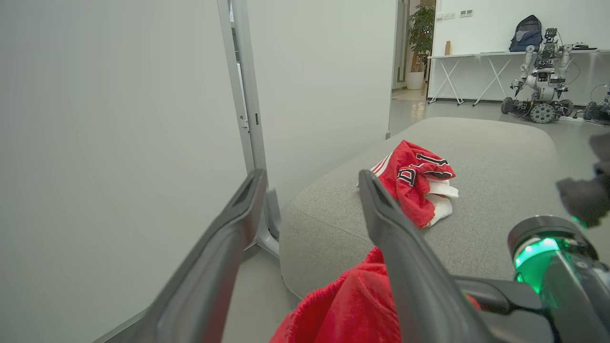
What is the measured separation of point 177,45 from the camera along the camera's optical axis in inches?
20.06

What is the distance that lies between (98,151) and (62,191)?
0.10 metres

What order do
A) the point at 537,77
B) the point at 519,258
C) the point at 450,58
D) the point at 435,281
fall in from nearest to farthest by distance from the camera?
the point at 435,281
the point at 519,258
the point at 537,77
the point at 450,58

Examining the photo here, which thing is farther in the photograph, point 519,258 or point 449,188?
point 449,188

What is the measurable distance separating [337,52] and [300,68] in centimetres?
21.9

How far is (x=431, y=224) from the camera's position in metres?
0.38

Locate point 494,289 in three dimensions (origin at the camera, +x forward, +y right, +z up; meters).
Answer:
(0.103, 0.086, -0.058)

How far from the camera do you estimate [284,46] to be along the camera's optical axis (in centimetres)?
73.0

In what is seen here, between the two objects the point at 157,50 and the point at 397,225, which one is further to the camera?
the point at 157,50

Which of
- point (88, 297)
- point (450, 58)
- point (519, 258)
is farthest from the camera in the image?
point (450, 58)

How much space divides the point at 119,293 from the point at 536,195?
3.006 ft

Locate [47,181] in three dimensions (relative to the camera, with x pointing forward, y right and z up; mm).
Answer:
(393, -463, -31)

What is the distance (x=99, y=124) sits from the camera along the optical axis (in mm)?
436

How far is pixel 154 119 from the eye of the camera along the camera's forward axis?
506 mm

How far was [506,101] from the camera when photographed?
2.70 m

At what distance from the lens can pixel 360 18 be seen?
991 millimetres

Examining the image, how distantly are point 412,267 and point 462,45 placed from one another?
437.5 cm

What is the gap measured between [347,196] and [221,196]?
0.37 metres

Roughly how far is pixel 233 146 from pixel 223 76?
7.40 inches

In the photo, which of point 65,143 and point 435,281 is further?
point 65,143

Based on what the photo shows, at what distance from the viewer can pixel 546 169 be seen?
21.44 inches

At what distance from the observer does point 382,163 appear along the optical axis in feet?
1.56

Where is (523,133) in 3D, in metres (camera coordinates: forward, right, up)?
(0.806, 0.771, 0.109)
